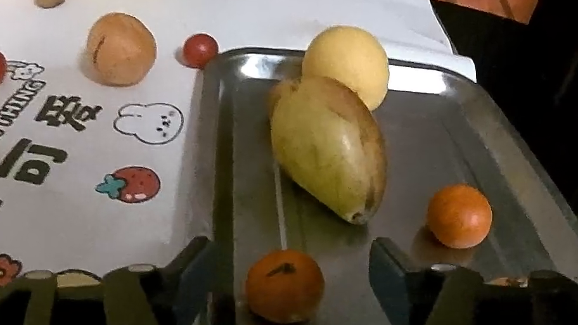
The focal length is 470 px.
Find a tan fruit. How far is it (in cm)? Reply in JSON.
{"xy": [327, 138], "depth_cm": 21.2}
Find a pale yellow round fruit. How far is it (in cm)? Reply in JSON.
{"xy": [348, 56], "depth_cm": 26.7}
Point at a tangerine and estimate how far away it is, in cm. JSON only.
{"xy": [457, 210], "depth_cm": 21.1}
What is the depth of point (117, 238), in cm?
19.2
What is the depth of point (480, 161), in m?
0.285
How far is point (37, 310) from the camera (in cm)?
7.9
